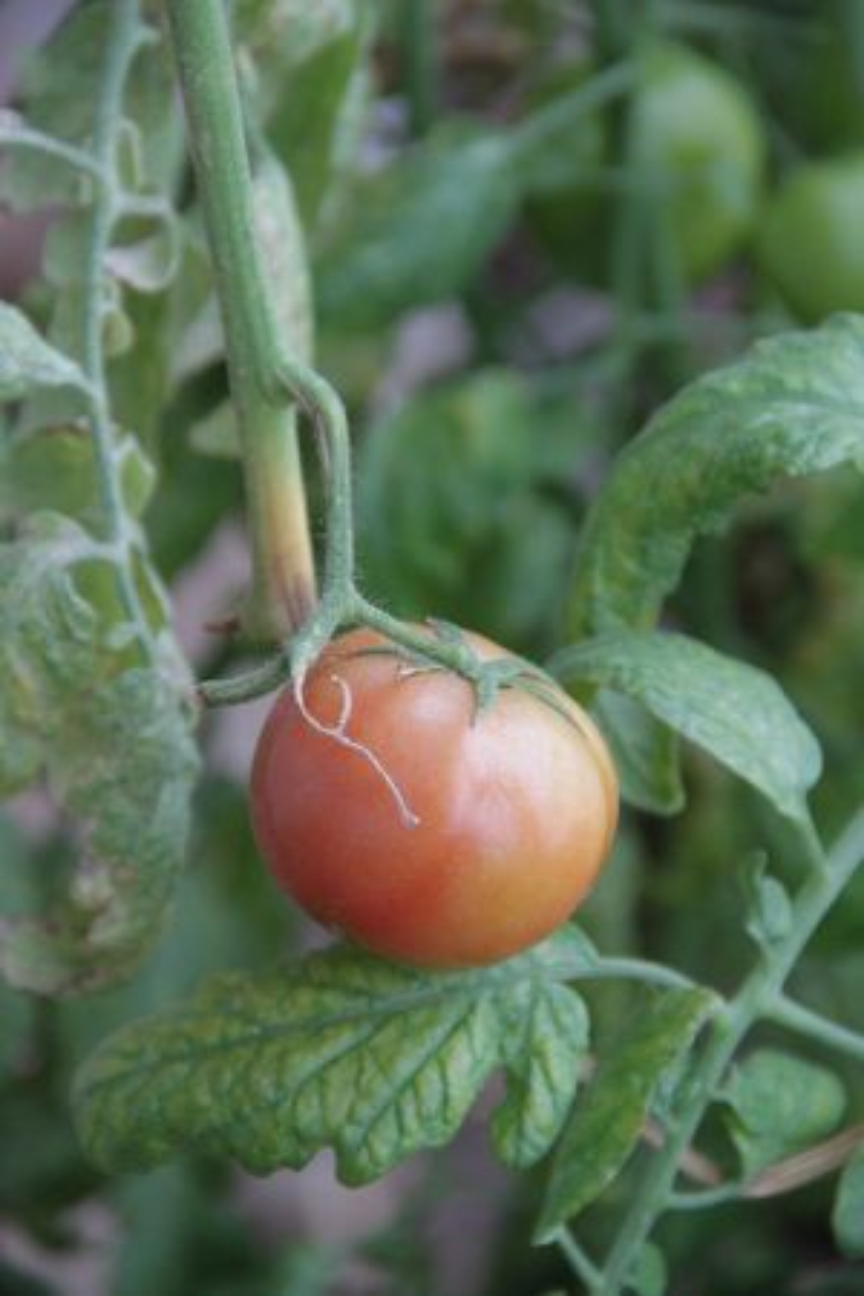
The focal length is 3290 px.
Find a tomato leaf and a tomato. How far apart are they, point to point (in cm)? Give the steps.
Tomato leaf: at (335, 1064), depth ~ 56.4 cm
Tomato: at (453, 793), depth ~ 51.8 cm
Offset across the image ~ 5.2 cm
Depth offset = 56.4 - 51.8 = 4.6 cm
Distance = sqrt(offset across the image**2 + depth offset**2) = sqrt(5.2**2 + 4.6**2) = 6.9 cm
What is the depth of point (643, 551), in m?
0.586
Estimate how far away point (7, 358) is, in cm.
55.7
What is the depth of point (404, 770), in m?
0.518
